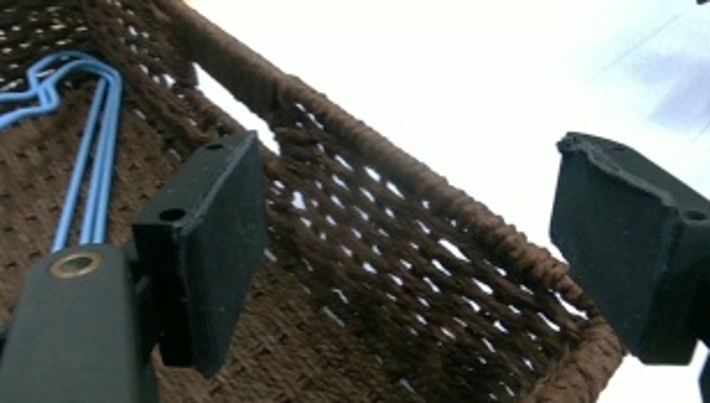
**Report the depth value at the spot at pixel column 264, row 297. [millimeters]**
257 mm

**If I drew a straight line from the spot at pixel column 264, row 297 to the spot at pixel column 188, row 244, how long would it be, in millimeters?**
186 mm

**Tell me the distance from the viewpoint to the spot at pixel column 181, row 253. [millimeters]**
77 mm

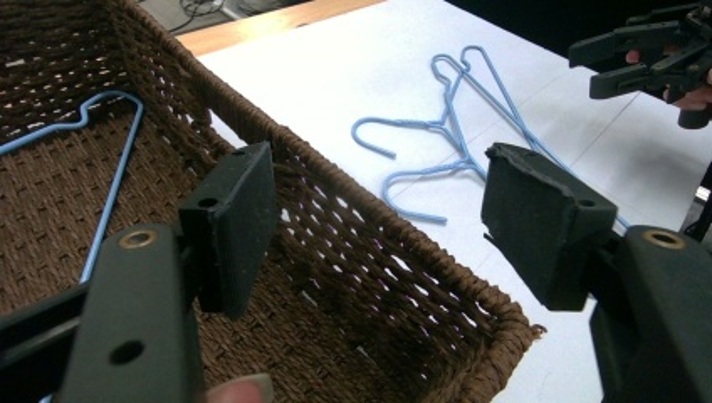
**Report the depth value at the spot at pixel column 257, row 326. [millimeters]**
232 mm

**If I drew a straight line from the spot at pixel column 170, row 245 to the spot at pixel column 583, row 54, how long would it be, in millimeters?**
434 mm

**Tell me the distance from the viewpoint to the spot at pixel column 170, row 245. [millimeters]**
72 mm

